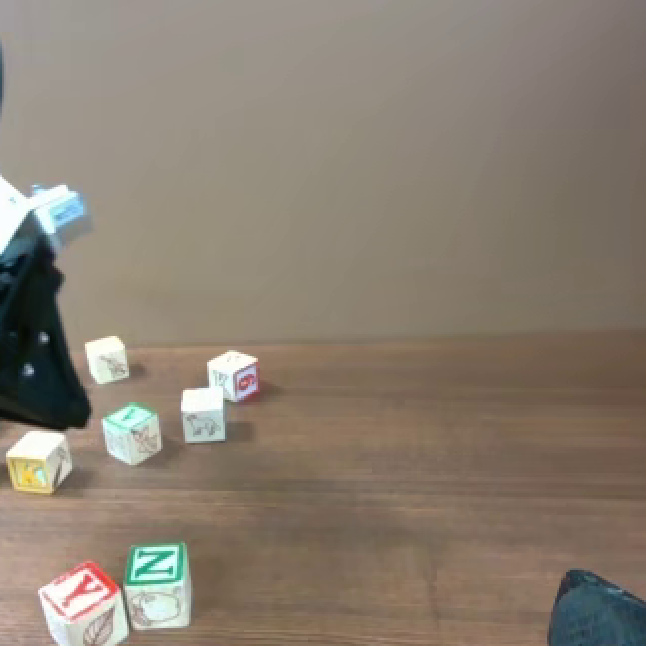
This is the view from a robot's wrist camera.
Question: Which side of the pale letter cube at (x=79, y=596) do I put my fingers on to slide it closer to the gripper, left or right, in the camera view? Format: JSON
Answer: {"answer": "left"}

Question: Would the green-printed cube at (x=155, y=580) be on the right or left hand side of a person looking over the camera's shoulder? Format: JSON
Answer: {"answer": "left"}

